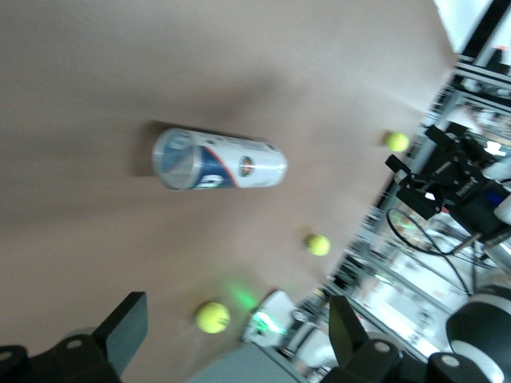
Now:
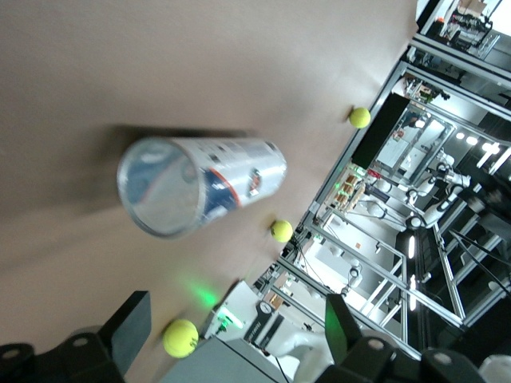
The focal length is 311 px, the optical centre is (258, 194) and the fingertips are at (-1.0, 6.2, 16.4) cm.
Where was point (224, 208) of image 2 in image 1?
[219, 179]
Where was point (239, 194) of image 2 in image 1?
[231, 172]
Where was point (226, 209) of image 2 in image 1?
[222, 182]
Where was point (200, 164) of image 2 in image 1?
[197, 143]
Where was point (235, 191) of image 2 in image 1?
[227, 169]
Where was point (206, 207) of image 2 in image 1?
[201, 172]
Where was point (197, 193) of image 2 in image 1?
[192, 161]
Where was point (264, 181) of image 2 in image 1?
[259, 170]
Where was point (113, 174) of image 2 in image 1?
[150, 149]
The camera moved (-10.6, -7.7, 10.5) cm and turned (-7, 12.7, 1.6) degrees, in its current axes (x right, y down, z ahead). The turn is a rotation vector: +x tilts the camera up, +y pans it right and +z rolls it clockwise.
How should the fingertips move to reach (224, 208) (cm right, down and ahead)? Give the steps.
Match in image 1: (219, 179)
Lens distortion: small
With the camera's turn undone = (219, 179) rotated by (7, -12.7, -1.6) degrees = (144, 141)
Disparity in x = 144 - 224 = -80 px
Pixels from centre = 144 - 258 = -114 px
Depth = (focal length × move right - pixels from centre × move ahead) / disparity = (311 × (-10.6) - (-114) × 10.5) / (-80) = (-3296.6 - (-1197)) / (-80) = -2099.6 / (-80) = 26.2 cm
Right of the camera = (x - centre x) × depth / focal length = (224 - 258) × 26.2 / 311 = -2.9 cm
Down from the camera = (y - centre y) × depth / focal length = (208 - 194) × 26.2 / 311 = 1.2 cm
Offset = (right, down, depth) - fingertips = (-2.9, 1.2, 26.2) - (-1.0, 6.2, 16.4) = (-1.9, -5.0, 9.8) cm
Is that point where the fingertips would close? no
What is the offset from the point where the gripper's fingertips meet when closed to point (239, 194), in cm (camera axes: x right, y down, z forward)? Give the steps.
Match in image 1: (231, 172)
Lens distortion: small
With the camera's turn undone = (231, 172) rotated by (7, -12.7, -1.6) degrees = (157, 133)
Disparity in x = 157 - 239 = -82 px
Pixels from centre = 157 - 258 = -101 px
Depth = (focal length × move right - pixels from centre × move ahead) / disparity = (311 × (-10.6) - (-101) × 10.5) / (-82) = (-3296.6 - (-1060.5)) / (-82) = -2236.1 / (-82) = 27.3 cm
Right of the camera = (x - centre x) × depth / focal length = (239 - 258) × 27.3 / 311 = -1.7 cm
Down from the camera = (y - centre y) × depth / focal length = (194 - 194) × 27.3 / 311 = 0.0 cm
Offset = (right, down, depth) - fingertips = (-1.7, 0.0, 27.3) - (-1.0, 6.2, 16.4) = (-0.7, -6.2, 10.9) cm
Is that point where the fingertips would close? no
